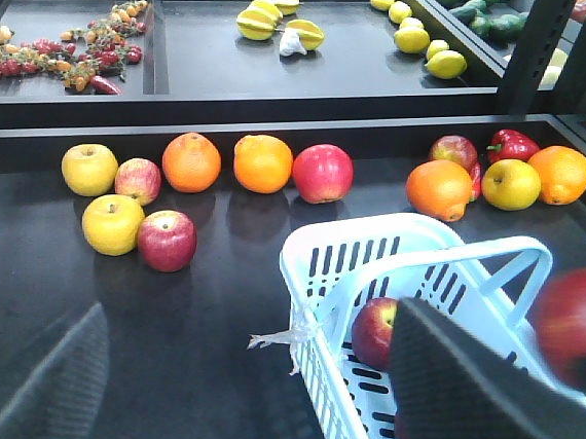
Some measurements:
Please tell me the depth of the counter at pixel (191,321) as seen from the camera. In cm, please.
Estimated at 61.8cm.
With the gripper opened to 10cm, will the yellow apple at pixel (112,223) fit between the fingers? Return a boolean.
True
